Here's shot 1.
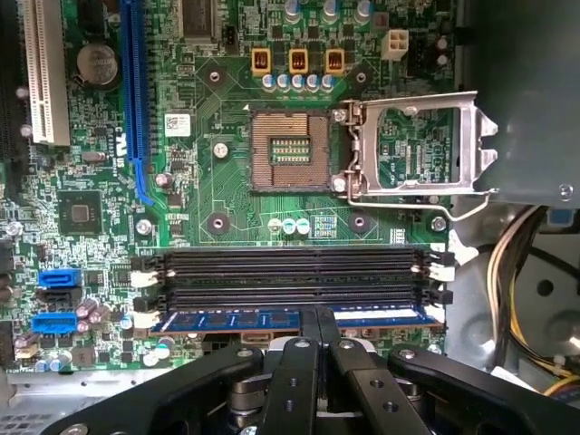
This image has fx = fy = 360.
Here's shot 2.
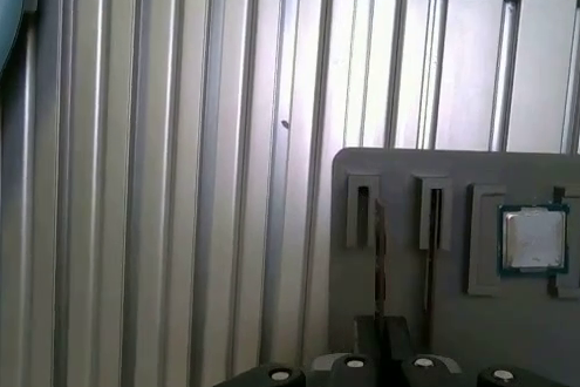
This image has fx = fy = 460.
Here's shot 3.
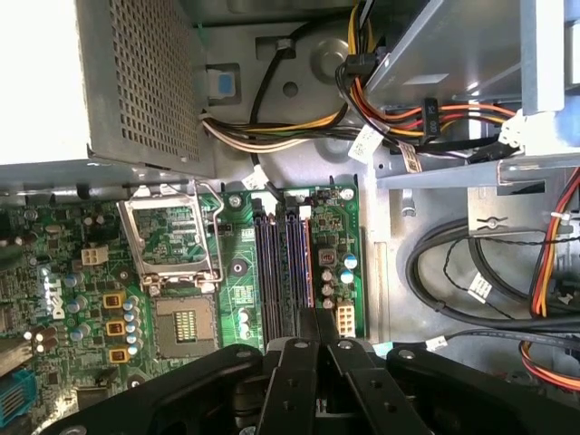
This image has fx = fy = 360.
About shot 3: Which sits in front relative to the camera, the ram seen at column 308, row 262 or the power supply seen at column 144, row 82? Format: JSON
{"estimate": "power supply"}
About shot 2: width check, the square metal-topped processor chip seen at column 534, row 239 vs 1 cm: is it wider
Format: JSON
{"estimate": true}
